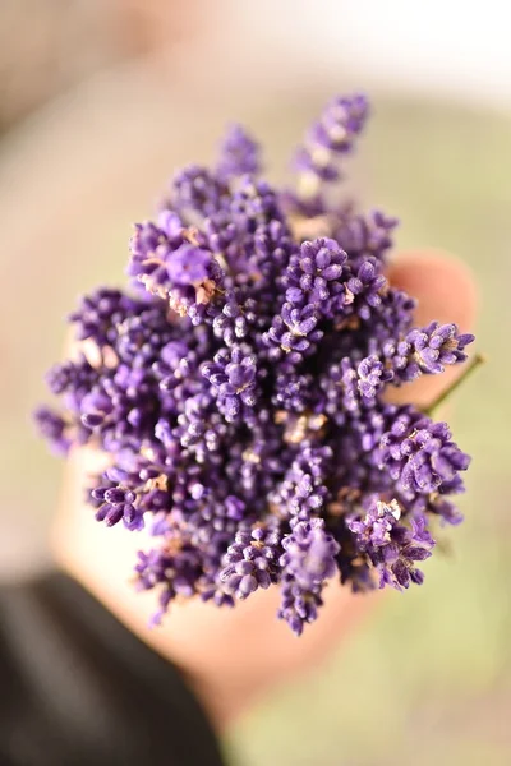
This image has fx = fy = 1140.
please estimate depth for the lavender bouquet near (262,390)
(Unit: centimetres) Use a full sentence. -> The camera is separated from the lavender bouquet near (262,390) by 20.9 centimetres.
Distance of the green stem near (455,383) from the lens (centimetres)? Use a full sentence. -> The green stem near (455,383) appears at a camera distance of 23.2 centimetres.
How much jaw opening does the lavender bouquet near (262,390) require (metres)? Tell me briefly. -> The lavender bouquet near (262,390) is roughly 0.090 metres across.
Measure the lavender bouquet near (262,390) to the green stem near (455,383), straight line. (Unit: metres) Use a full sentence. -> Measured point to point, the lavender bouquet near (262,390) and the green stem near (455,383) are 0.045 metres apart.
